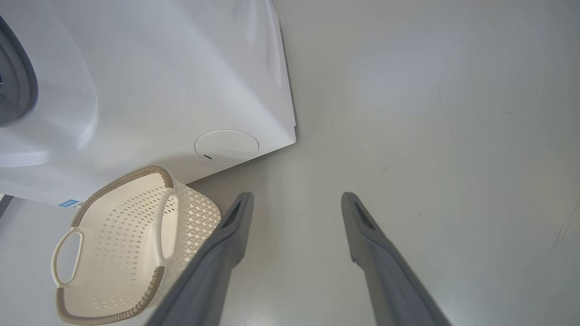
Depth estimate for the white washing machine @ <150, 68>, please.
23.1 cm
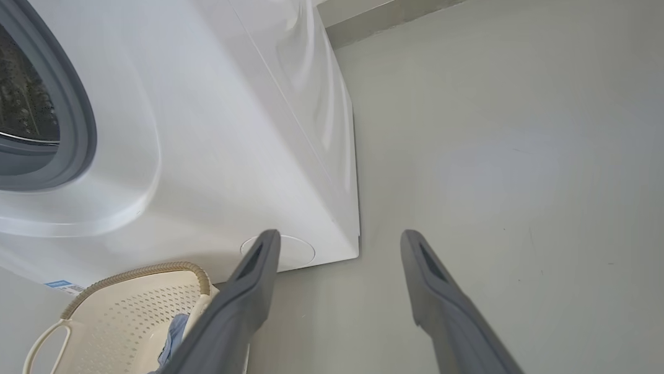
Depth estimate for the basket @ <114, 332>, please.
48.7 cm
